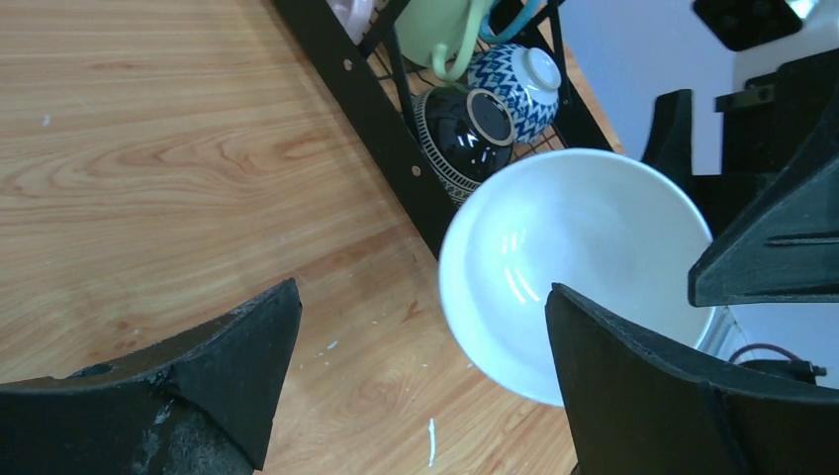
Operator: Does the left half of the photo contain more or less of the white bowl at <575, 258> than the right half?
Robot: less
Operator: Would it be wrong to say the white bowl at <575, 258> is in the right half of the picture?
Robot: no
